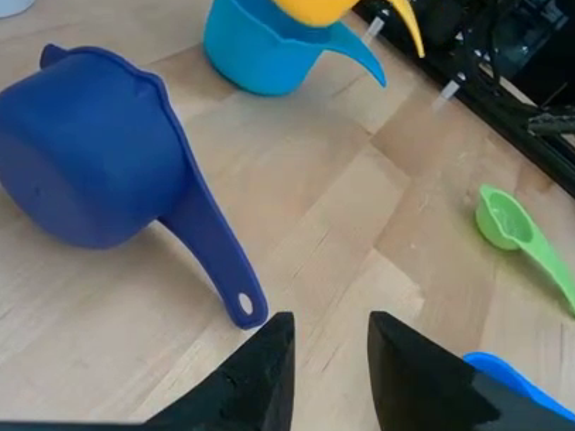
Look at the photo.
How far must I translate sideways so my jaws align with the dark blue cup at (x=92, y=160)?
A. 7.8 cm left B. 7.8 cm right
A.
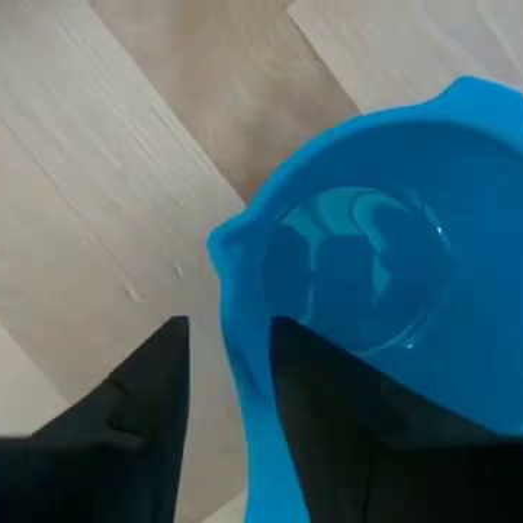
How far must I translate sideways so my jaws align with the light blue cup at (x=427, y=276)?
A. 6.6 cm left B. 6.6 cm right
B.
